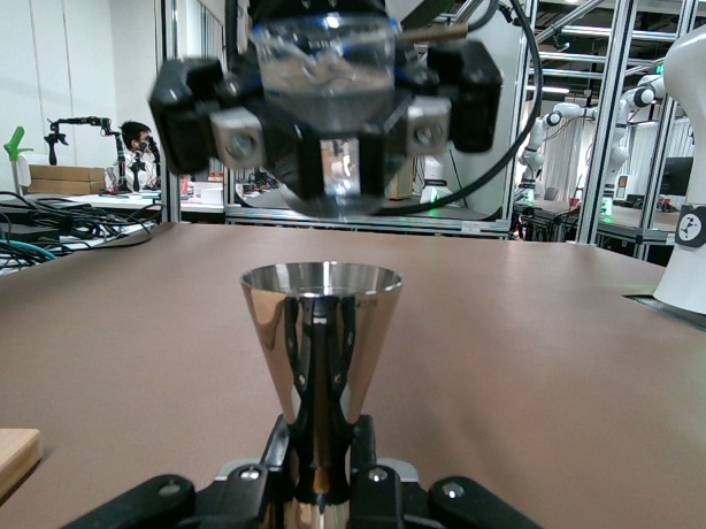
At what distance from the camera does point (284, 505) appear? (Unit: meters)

0.131 meters

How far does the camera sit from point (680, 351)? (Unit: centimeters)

47.6 centimeters

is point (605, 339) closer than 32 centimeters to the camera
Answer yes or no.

no

